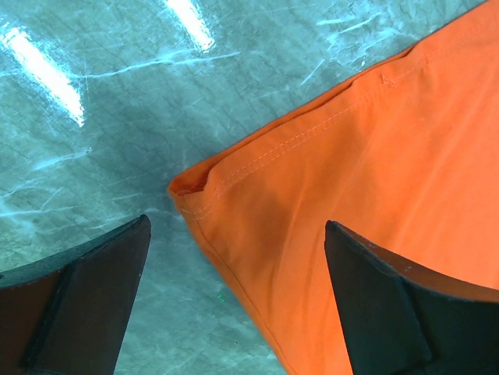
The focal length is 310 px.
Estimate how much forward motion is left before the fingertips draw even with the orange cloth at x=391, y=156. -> Still 7.9 cm.
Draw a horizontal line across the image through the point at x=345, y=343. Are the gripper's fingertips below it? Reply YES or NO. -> NO.
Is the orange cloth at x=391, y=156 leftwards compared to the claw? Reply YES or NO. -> NO
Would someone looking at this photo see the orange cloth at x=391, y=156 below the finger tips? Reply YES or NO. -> NO.
